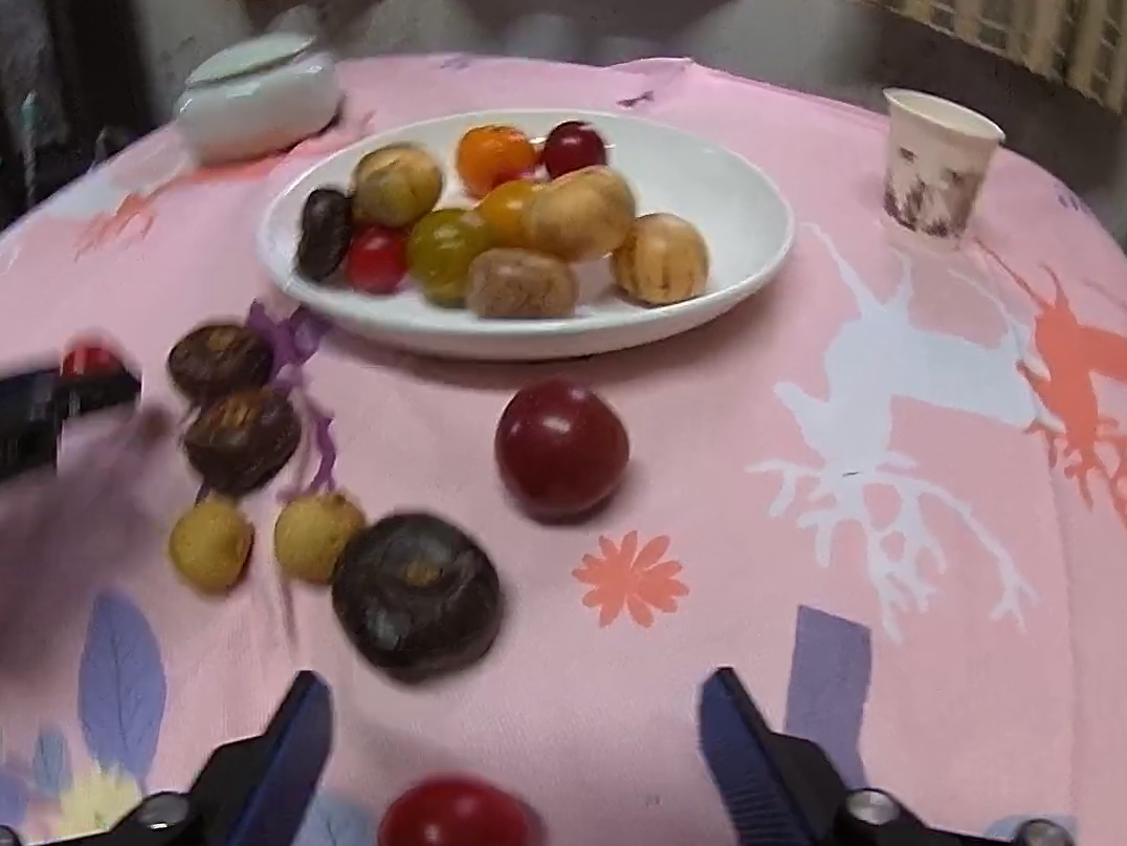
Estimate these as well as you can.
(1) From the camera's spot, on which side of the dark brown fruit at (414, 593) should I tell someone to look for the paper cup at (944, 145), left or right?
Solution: right
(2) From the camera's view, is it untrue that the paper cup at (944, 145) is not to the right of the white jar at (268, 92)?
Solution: yes
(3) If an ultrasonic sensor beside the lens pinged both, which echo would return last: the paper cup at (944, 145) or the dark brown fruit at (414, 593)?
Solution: the paper cup
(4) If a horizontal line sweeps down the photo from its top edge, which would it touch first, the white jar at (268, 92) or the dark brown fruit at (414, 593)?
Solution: the white jar
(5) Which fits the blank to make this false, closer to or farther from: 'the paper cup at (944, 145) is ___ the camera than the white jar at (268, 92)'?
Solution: farther from
